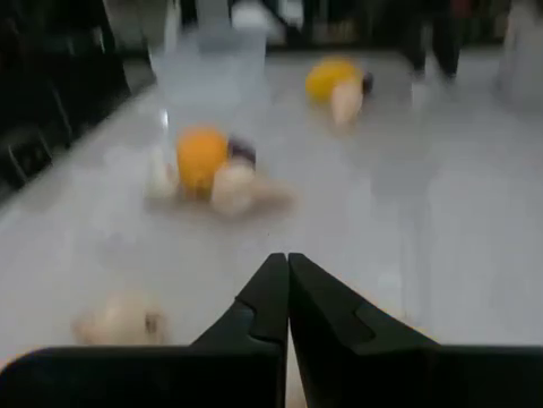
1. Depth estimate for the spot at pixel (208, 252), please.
Roughly 27.2 cm.
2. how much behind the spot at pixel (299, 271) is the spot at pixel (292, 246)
The spot at pixel (292, 246) is farther by 18.0 cm.
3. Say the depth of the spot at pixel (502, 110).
Approximately 42.8 cm.
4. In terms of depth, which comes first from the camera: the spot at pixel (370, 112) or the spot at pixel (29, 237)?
The spot at pixel (29, 237).
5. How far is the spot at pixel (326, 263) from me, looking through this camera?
I'd estimate 25.7 cm.
